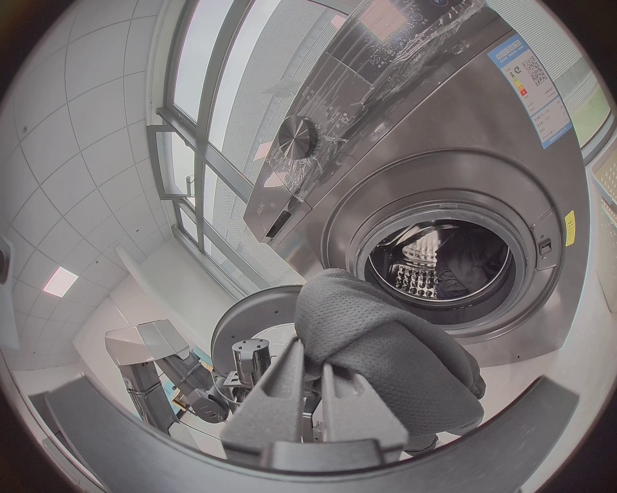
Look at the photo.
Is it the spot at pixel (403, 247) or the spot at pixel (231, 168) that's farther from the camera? The spot at pixel (231, 168)
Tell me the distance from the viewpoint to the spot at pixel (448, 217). 172 mm
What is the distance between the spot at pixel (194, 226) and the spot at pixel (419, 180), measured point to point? 3738 mm
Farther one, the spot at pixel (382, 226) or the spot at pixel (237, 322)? The spot at pixel (237, 322)
